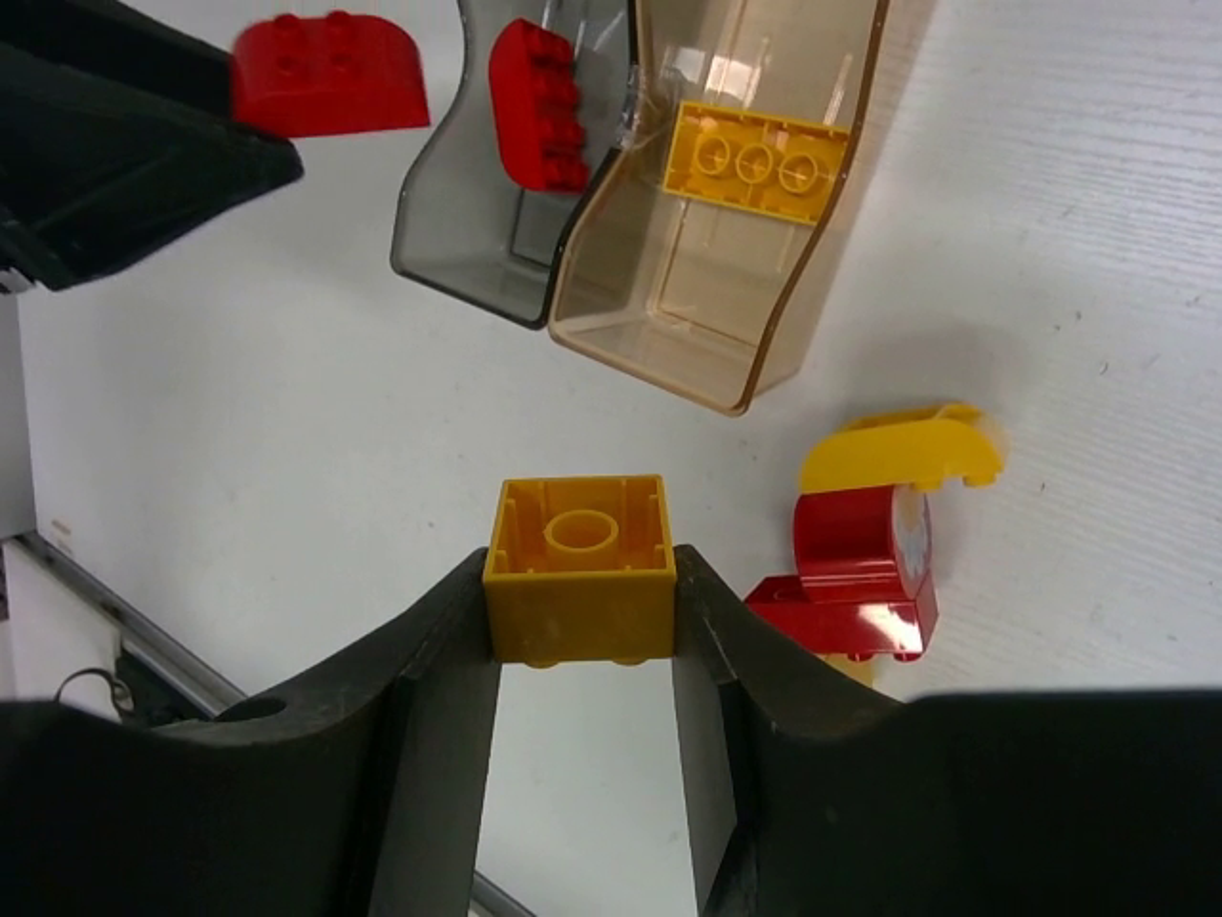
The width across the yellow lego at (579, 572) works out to 0.03 m.
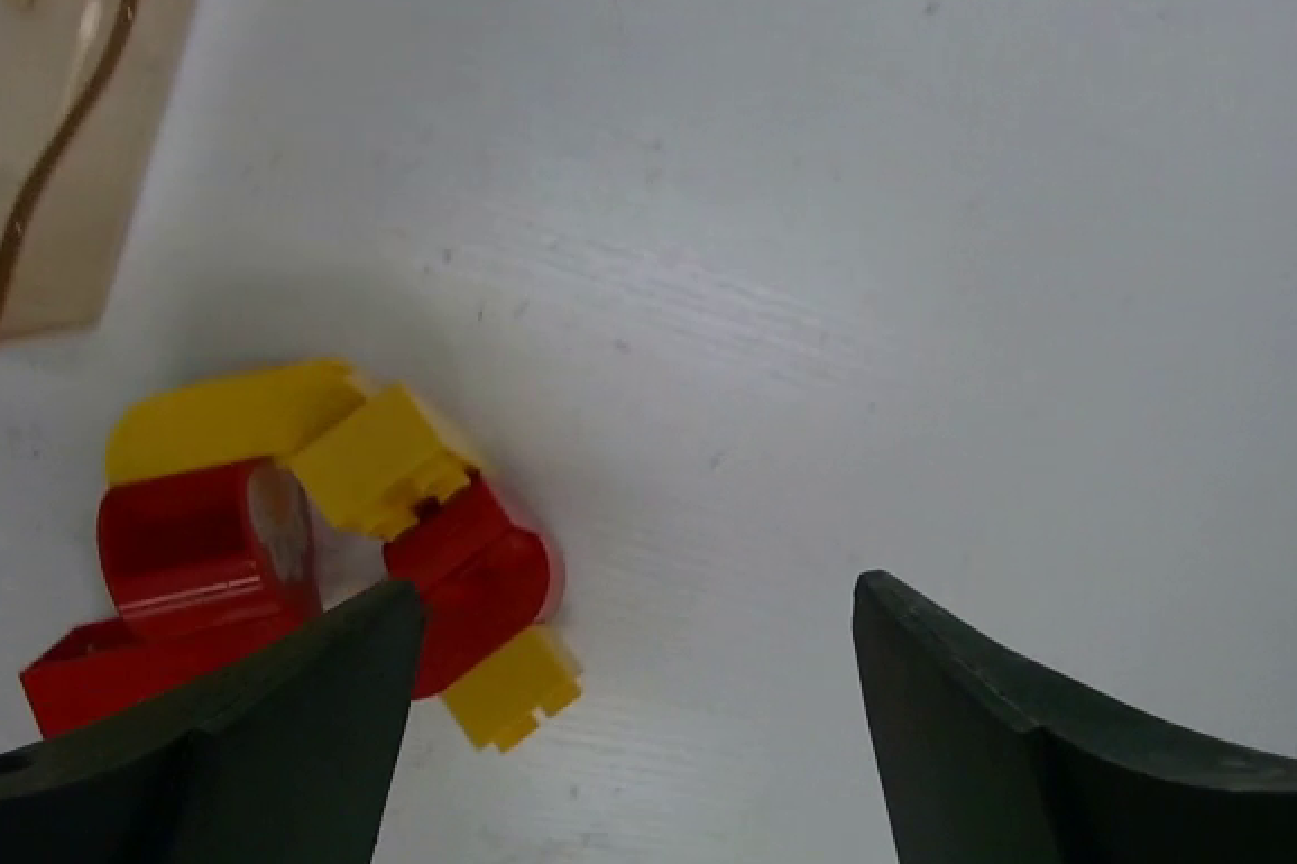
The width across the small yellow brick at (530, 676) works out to 0.02 m.
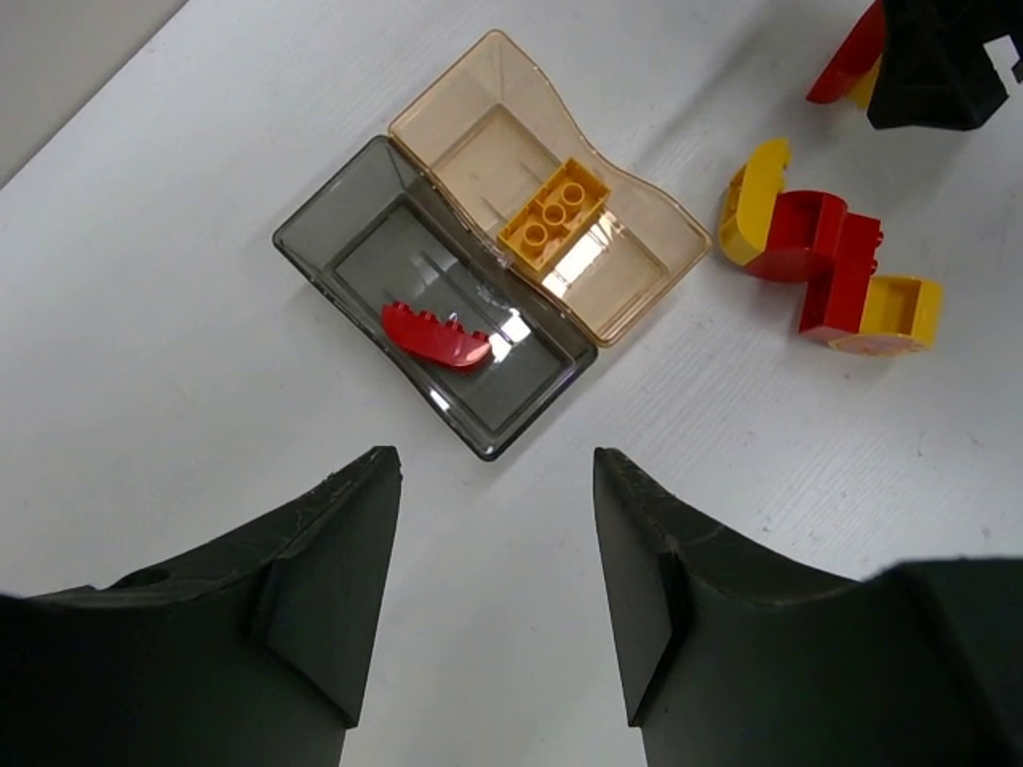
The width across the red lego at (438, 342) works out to 0.02 m.
